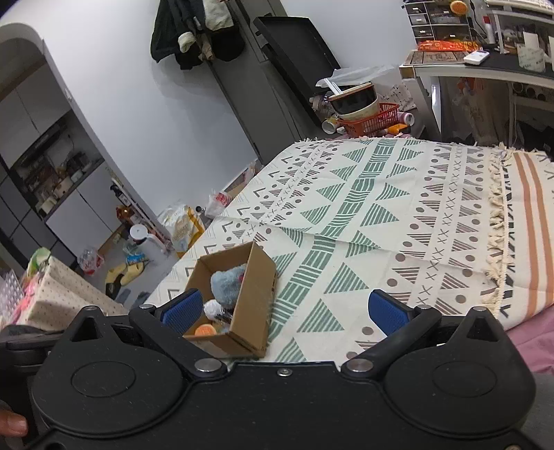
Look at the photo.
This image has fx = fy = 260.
Looking through the camera, the point at (103,98) is about 106.2 centimeters away.
In this image, the depth of the point at (127,126) is roughly 122.6 centimeters.
The real-world distance between the point at (289,103) and the point at (104,194) is approximately 218.4 centimeters.
Taking depth into account, the point at (463,103) and the point at (196,257) are 105.2 centimeters apart.
From the lens, the point at (371,194) is about 56.2 centimeters away.
Going straight from the point at (103,98) to the point at (371,194) covers 147.7 centimeters.
